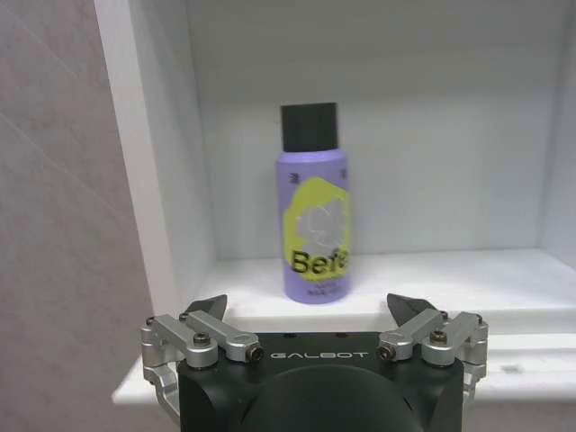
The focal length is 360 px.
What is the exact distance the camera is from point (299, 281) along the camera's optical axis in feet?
0.712

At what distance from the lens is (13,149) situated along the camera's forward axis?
29.2 centimetres

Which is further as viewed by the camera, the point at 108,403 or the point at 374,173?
the point at 108,403

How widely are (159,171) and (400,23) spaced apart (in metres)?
0.194

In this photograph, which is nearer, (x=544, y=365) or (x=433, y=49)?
(x=544, y=365)

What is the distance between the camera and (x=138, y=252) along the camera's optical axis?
312 mm

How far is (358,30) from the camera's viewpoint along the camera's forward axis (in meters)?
0.249

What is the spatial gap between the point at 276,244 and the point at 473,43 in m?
0.208

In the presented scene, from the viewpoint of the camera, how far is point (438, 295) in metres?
0.222

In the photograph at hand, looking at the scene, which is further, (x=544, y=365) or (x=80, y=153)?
(x=80, y=153)

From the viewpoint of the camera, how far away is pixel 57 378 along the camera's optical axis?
361mm

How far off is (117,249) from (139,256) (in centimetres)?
2.0

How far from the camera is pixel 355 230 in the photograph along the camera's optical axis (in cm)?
28.8

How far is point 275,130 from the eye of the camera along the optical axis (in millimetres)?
271

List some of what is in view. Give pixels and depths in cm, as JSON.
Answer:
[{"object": "purple bottle", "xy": [314, 215], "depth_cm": 20.3}]

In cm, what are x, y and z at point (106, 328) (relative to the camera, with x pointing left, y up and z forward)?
(17.5, -10.3, 33.8)

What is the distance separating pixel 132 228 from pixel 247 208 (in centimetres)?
10.5

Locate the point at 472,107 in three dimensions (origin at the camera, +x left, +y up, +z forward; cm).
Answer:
(-13.6, 8.4, 26.0)
